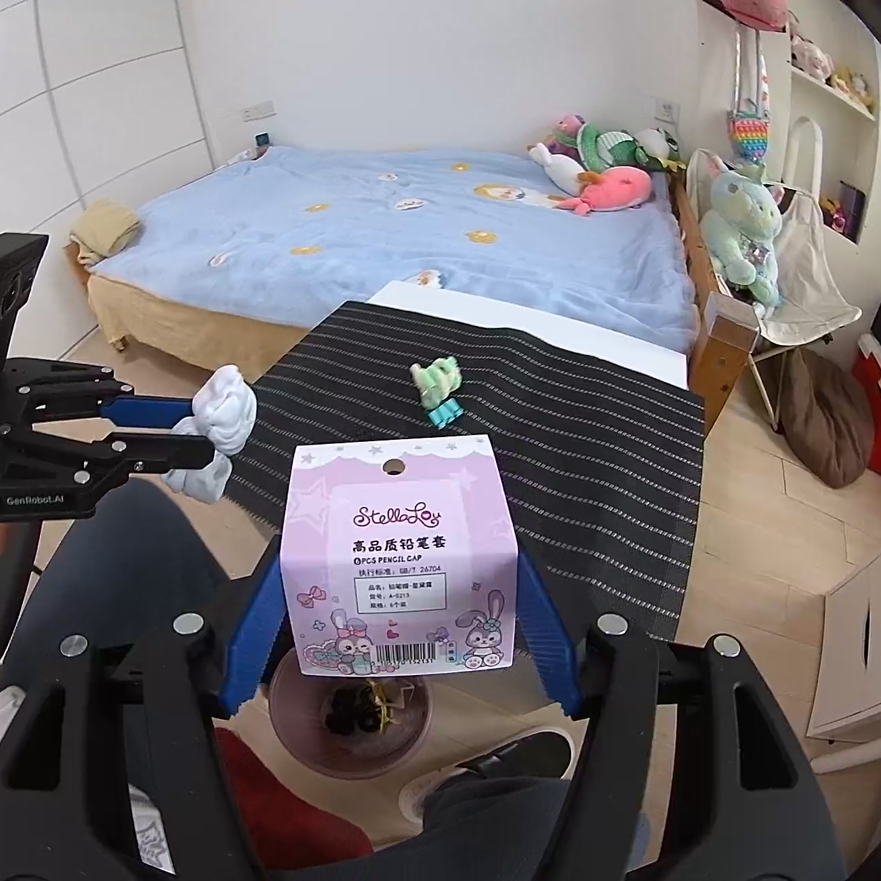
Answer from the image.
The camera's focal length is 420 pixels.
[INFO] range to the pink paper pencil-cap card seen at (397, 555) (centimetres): 10.4
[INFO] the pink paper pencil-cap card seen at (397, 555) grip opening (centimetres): 6.3
